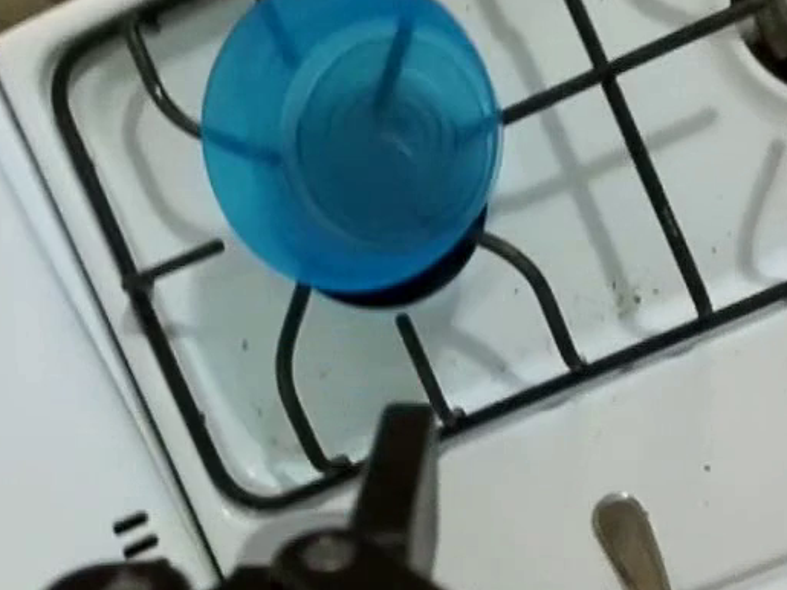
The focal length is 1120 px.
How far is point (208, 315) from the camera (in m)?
0.513
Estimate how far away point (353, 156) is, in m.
0.467
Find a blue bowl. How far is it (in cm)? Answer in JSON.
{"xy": [362, 135], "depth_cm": 46.6}
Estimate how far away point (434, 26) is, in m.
0.436
